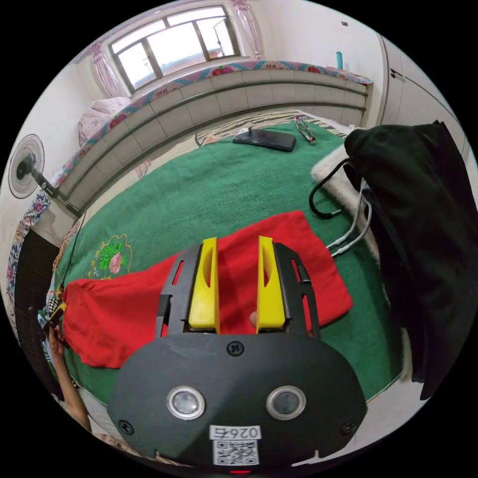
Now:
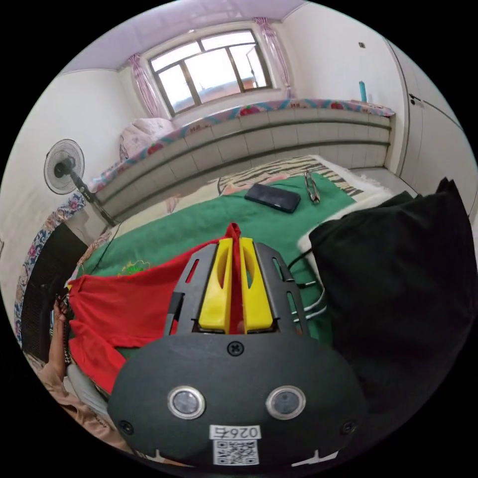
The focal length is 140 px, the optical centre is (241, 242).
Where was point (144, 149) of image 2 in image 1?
[105, 124]
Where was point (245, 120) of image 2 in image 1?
[217, 80]
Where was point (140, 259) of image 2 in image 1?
[114, 234]
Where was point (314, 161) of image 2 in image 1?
[297, 113]
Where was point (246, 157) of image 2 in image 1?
[218, 118]
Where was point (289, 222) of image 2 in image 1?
[291, 158]
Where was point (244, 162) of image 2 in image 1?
[217, 123]
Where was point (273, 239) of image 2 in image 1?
[279, 174]
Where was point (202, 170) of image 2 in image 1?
[171, 136]
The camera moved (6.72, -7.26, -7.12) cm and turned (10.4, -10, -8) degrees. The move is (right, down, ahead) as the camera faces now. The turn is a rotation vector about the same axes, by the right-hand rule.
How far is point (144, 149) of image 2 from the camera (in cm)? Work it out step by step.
Same point in image 1: (105, 124)
Lens distortion: too large to triangulate
Depth ≈ 83.3 cm
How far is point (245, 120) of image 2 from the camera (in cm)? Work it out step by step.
Same point in image 1: (217, 80)
Lens distortion: too large to triangulate
Depth ≈ 79.9 cm
